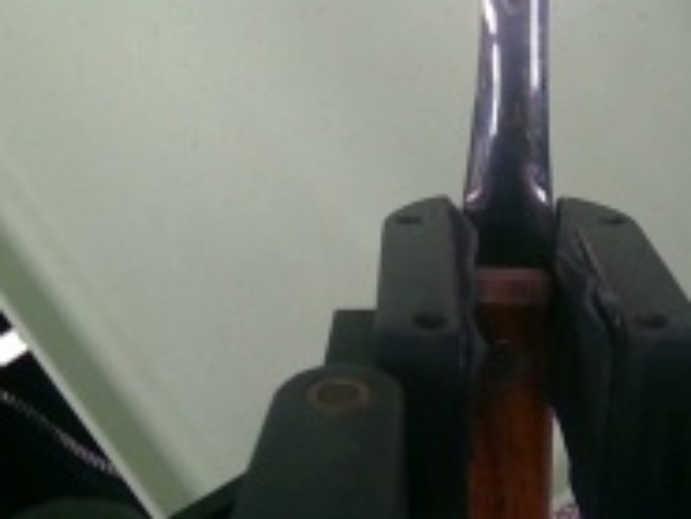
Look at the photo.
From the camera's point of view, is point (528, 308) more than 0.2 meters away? nope
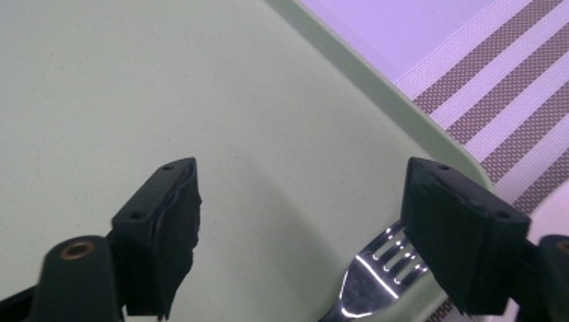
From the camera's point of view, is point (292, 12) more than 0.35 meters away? nope
